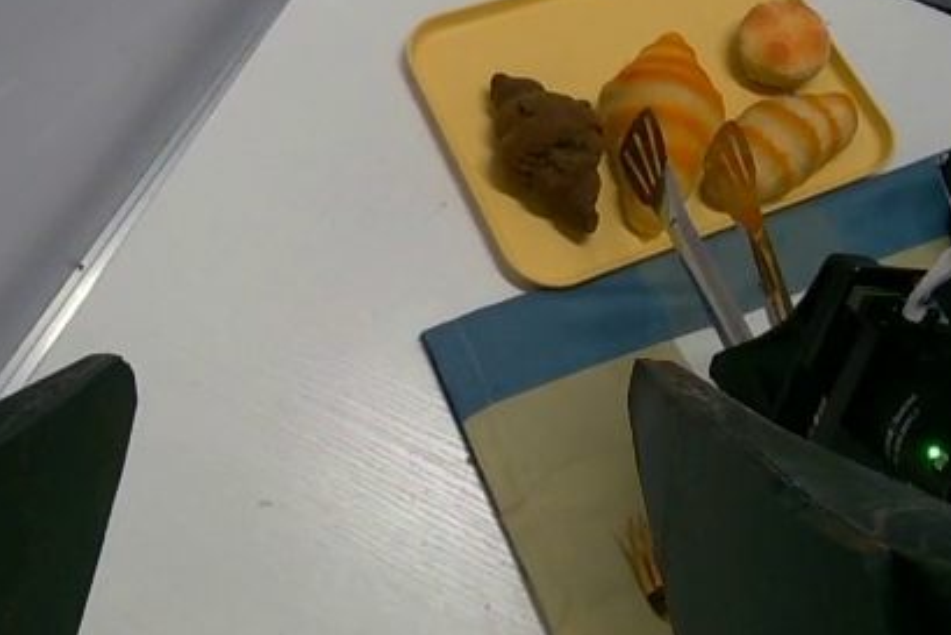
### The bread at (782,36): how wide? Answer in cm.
roughly 6.4cm

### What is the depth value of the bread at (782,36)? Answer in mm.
Maybe 639mm.

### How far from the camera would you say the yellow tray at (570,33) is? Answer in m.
That's 0.667m.

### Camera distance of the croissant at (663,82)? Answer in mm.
The depth is 600mm.

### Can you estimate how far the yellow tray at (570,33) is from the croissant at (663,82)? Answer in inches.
Around 3.8in, point to point.

